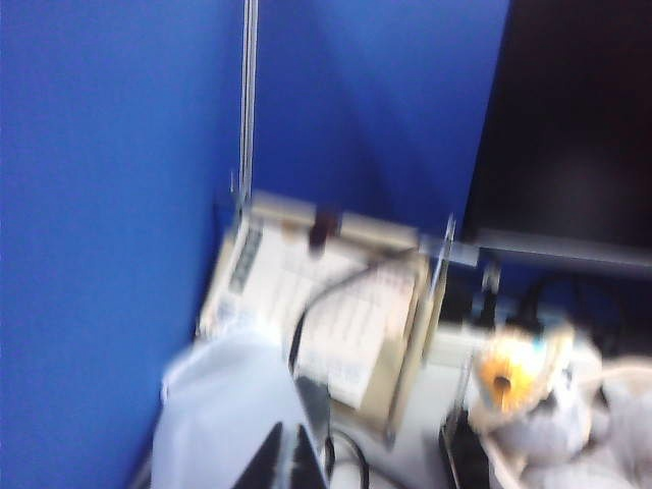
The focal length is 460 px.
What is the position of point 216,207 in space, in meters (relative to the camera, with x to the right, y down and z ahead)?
(-0.115, -0.037, 0.450)

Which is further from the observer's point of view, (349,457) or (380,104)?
(380,104)

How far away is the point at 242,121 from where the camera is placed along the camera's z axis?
52.1 centimetres

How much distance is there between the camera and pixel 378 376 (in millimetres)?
373

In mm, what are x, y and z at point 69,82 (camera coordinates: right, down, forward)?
(-116, -72, 203)

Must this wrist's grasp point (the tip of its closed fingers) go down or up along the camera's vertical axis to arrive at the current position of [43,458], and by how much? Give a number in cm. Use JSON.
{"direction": "down", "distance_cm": 5.8}

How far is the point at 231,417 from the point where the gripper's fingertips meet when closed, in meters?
0.220

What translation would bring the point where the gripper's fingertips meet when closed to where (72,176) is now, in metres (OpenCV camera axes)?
(-0.111, -0.070, 0.118)

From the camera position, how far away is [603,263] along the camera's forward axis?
0.409 metres

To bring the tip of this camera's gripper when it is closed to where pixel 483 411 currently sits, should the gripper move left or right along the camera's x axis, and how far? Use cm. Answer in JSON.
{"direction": "right", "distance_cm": 8.9}

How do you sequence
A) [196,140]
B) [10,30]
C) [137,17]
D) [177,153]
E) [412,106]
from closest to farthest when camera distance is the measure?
[10,30] → [137,17] → [177,153] → [196,140] → [412,106]

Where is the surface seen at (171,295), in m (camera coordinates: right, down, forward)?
(-0.125, 0.038, 0.355)

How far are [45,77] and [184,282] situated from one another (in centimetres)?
21.9

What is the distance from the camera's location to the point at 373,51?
0.500m

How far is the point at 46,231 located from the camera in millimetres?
197

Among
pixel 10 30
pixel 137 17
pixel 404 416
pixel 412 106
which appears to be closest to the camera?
pixel 10 30

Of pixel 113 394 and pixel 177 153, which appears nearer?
pixel 113 394

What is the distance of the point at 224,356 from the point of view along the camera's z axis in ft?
1.192

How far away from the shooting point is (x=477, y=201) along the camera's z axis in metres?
0.405

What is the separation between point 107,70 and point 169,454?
0.704ft

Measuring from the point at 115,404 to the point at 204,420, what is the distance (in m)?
0.053

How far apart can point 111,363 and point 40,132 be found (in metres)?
0.139

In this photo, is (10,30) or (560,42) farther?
(560,42)

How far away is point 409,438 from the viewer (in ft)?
1.239

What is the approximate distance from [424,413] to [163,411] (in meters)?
0.218

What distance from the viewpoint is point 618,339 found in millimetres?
550

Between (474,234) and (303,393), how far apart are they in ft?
0.674
